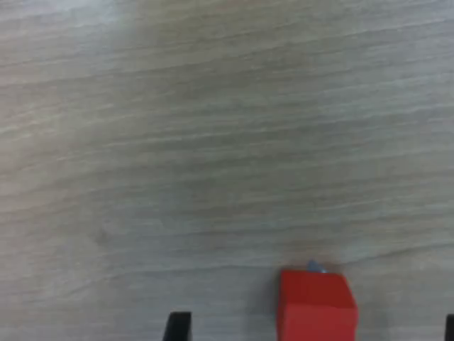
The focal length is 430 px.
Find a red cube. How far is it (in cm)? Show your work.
Location: (317, 305)
Endpoints: (279, 305), (356, 305)
Size in the image = 356 - 279 = 77 px
Actual size ≈ 2.8 cm
Depth = focal length · actual size / size in the image = 430 · 2.8 / 77 = 15.6 cm
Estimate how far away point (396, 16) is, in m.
0.15
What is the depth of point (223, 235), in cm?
17.6
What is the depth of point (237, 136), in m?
0.17
